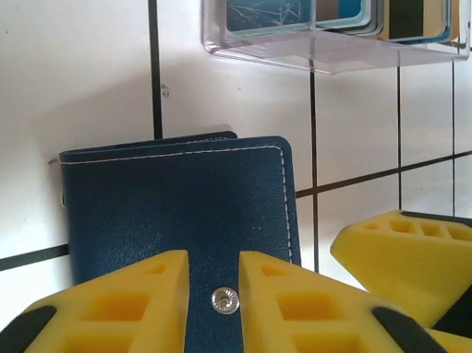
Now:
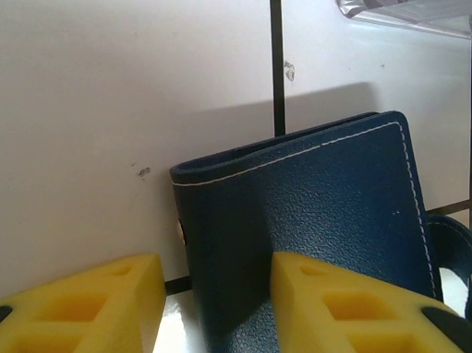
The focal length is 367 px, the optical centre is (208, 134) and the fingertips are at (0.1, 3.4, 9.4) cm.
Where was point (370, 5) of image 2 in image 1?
[224, 46]
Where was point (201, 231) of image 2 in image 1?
[82, 203]
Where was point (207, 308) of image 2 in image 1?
[79, 271]
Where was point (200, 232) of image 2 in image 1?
[79, 203]
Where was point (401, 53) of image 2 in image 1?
[254, 80]
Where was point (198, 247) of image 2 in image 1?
[78, 215]
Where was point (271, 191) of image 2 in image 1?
[149, 180]
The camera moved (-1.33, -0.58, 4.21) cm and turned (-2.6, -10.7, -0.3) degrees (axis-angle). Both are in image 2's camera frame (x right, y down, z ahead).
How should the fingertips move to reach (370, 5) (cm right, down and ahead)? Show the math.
Same point in image 1: (224, 46)
Lens distortion: small
With the camera's turn undone = (224, 46) rotated by (2.6, 10.7, 0.3) degrees = (295, 26)
Shift in x = 295 - 370 = -75 px
Pixels from centre = 295 - 208 = 87 px
Depth = (focal length * move right - pixels from centre * move ahead) / shift = (367 * (-1.33) - 87 * 4.21) / (-75) = (-488.11 - 366.27) / (-75) = -854.38 / (-75) = 11.4 cm
Right of the camera = (x - centre x) * depth / focal length = (370 - 208) * 11.4 / 367 = 5.0 cm
Down from the camera = (y - centre y) * depth / focal length = (5 - 134) * 11.4 / 367 = -4.0 cm
From the fingertips = (right, down, depth) - fingertips = (5.0, -4.0, 11.4) - (0.1, 3.4, 9.4) = (4.9, -7.4, 2.0) cm
Between the fingers? no
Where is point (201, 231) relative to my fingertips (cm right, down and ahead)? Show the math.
Same point in image 1: (82, 203)
Lens distortion: small
With the camera's turn undone = (82, 203) rotated by (2.6, 10.7, 0.3) degrees = (155, 183)
Shift in y = 183 - 231 = -48 px
Pixels from centre = 183 - 134 = 49 px
Depth = (focal length * move down - pixels from centre * move ahead) / shift = (367 * (-0.58) - 49 * 4.21) / (-48) = (-212.86 - 206.29) / (-48) = -419.15 / (-48) = 8.7 cm
Right of the camera = (x - centre x) * depth / focal length = (201 - 208) * 8.7 / 367 = -0.2 cm
Down from the camera = (y - centre y) * depth / focal length = (231 - 134) * 8.7 / 367 = 2.3 cm
From the fingertips = (right, down, depth) - fingertips = (-0.2, 2.3, 8.7) - (0.1, 3.4, 9.4) = (-0.3, -1.1, -0.7) cm
Between the fingers? maybe
